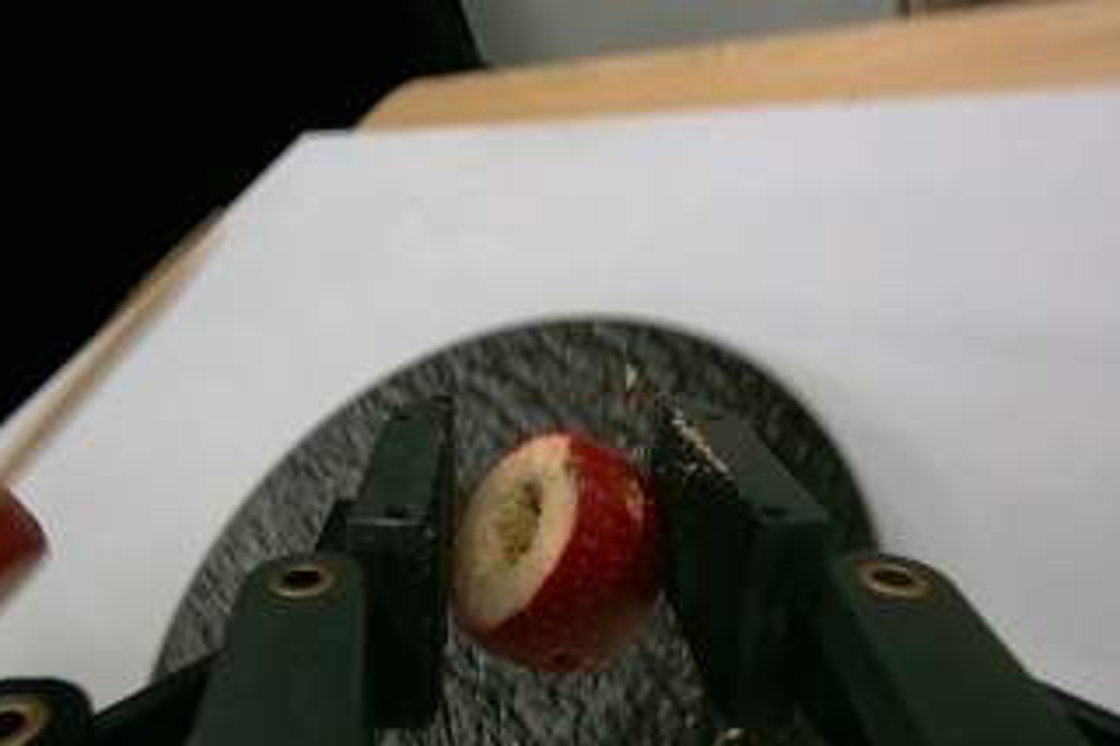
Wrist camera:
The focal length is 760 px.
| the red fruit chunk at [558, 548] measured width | 2.7 cm |
